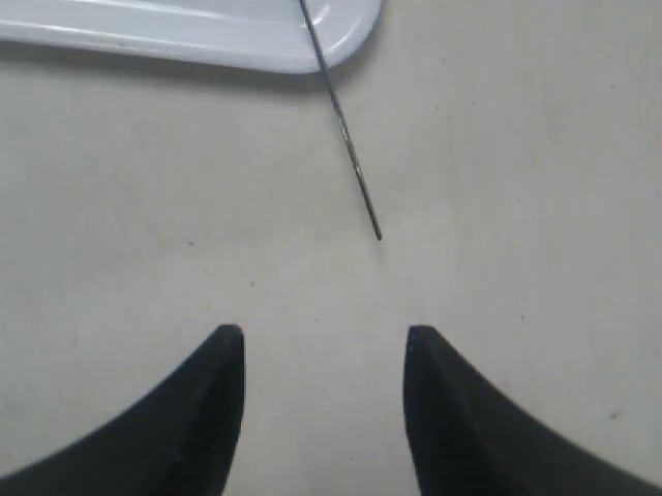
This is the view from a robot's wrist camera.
the thin metal skewer distance from lens (m): 0.208
left or right from the gripper to the thin metal skewer: right
Own-frame vertical TCP shift toward the thin metal skewer: up
